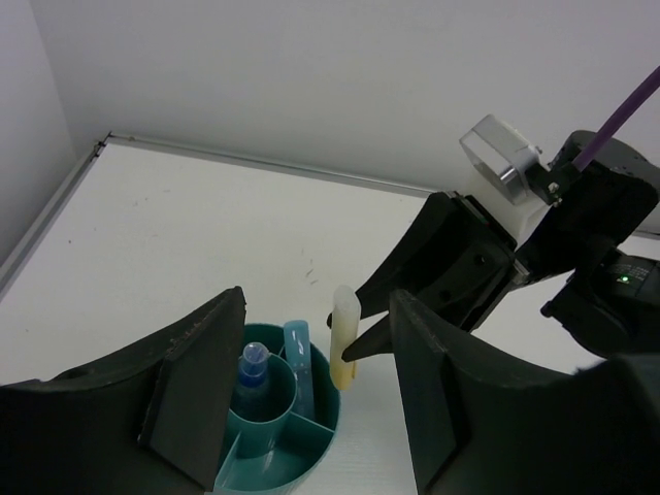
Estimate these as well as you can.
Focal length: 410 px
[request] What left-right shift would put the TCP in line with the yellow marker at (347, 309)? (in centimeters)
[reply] Right: 1.6 cm
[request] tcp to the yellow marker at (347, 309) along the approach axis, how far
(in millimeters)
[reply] About 56 mm
